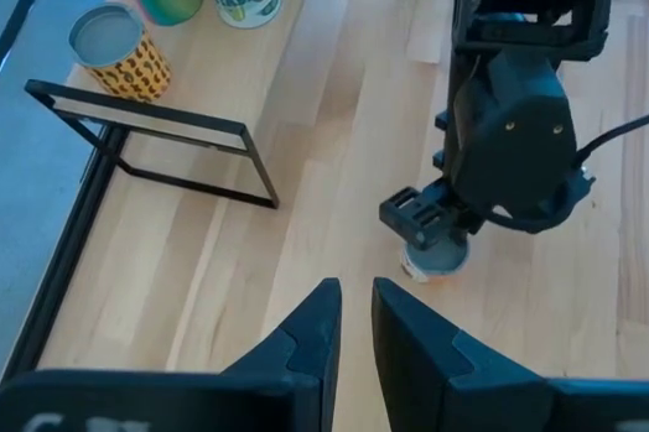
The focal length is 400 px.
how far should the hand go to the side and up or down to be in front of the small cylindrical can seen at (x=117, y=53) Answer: I'd say 172 mm left and 78 mm up.
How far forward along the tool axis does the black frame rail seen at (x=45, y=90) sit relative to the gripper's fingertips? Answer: 267 mm.
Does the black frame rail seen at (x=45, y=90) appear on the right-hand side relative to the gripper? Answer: No
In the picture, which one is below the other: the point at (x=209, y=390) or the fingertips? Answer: In the picture, the point at (x=209, y=390) is below the fingertips.
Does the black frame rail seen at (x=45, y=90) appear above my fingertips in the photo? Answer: Yes.
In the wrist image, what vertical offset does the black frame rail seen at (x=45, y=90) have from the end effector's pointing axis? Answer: You need 49 mm up.
